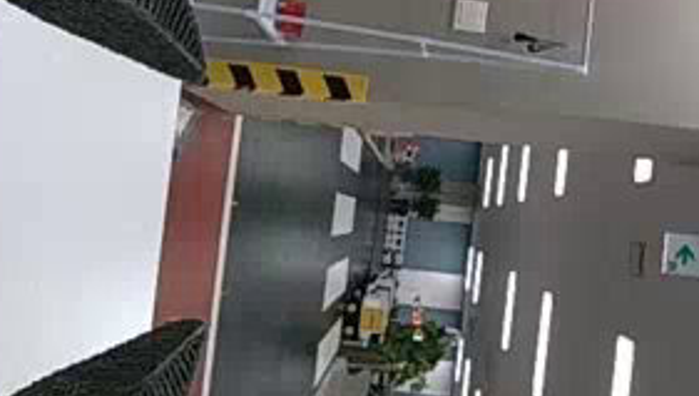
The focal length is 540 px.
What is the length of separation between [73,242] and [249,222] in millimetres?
3133

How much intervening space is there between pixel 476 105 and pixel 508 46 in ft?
0.85

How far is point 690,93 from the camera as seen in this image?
1.89m

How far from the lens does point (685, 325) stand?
2958mm

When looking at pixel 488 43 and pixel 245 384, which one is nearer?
pixel 488 43

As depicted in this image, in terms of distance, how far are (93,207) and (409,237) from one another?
1174.6 cm

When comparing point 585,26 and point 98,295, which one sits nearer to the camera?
point 98,295

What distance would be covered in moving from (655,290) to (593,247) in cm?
139.0

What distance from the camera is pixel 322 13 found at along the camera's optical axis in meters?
2.10

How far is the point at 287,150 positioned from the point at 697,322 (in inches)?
118.62

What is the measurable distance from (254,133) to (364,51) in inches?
62.60

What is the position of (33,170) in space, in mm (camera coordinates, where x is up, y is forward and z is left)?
(19, 386, 211)

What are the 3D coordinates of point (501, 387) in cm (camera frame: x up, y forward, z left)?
(-305.0, 844.7, -245.1)

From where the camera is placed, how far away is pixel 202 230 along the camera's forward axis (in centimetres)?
278.9

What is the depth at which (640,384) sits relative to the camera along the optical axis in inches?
136.40

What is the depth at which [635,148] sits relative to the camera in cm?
234.2

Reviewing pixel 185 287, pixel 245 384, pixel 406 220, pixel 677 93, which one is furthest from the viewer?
pixel 406 220

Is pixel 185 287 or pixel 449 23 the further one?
pixel 185 287

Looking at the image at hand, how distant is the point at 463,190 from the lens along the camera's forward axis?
11.96 meters

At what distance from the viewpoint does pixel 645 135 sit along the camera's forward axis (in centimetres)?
209.0

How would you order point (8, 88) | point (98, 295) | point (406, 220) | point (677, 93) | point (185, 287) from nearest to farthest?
1. point (8, 88)
2. point (98, 295)
3. point (677, 93)
4. point (185, 287)
5. point (406, 220)

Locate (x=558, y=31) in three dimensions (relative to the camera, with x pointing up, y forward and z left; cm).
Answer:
(63.6, 197.1, -79.5)

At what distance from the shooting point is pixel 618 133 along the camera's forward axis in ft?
6.98
